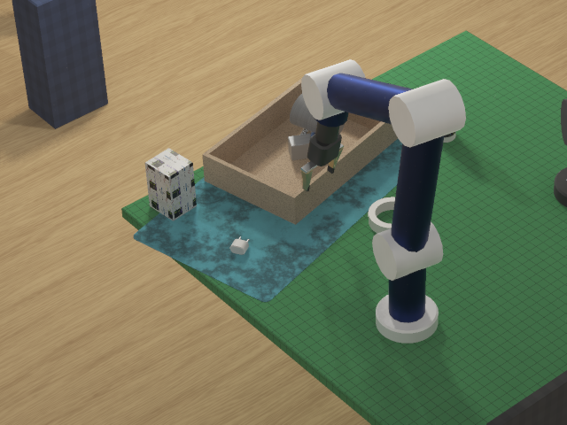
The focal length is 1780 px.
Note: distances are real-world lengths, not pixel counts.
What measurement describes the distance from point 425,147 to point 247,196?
30.73 inches

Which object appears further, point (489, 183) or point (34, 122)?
point (34, 122)

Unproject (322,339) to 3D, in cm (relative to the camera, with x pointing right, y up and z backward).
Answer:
(7.8, -25.6, -357.7)

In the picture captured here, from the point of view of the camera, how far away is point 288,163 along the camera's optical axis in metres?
4.018

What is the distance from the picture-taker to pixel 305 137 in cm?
401.9

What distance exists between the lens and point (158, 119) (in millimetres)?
5189

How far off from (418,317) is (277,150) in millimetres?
675

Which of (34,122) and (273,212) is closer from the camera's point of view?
(273,212)

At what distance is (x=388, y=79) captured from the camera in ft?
13.981

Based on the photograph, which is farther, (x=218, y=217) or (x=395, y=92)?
(x=218, y=217)

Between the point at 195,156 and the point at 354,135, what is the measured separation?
104.5 cm

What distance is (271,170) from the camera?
157.48 inches

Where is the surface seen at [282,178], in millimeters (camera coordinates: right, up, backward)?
(-3, 76, -3976)

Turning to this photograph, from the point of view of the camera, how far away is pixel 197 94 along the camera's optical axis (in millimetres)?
5278

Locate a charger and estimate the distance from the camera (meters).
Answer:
(239, 246), 3.772 meters

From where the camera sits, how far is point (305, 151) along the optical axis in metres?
4.014

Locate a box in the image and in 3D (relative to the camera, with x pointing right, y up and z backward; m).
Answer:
[171,184], at (-0.241, 0.060, -3.818)

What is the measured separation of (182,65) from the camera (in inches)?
212.49

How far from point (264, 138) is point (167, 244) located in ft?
1.367
